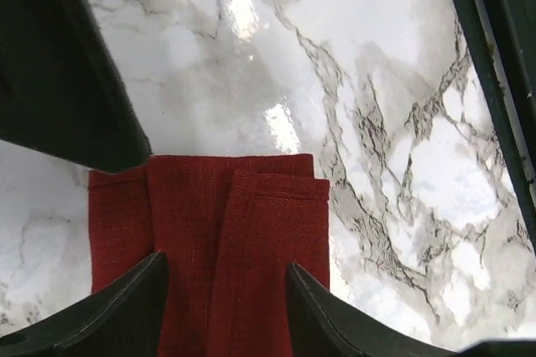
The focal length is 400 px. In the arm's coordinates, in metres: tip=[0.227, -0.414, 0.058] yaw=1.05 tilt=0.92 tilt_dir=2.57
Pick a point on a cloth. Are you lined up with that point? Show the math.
Cloth: at (230, 219)
Spot straight below the gripper: (221, 269)
Error right in the image: about 0.004 m
Error up in the image: about 0.021 m
Image right, in the arm's axes = (cos(yaw), sin(yaw)) = (cos(1.05), sin(1.05)) = (0.498, 0.867)
Image up, in the arm's axes = (-sin(yaw), cos(yaw)) = (-0.867, 0.498)
Move = error right * image right + error up * image up = 0.004 * (0.498, 0.867) + 0.021 * (-0.867, 0.498) = (-0.016, 0.014) m
New position = tip + move = (0.227, -0.414) + (-0.016, 0.014) = (0.211, -0.400) m
Length of the move = sqrt((-0.016)^2 + 0.014^2) = 0.021 m
Lined up (within 0.02 m)? 0.021 >= 0.02, so no
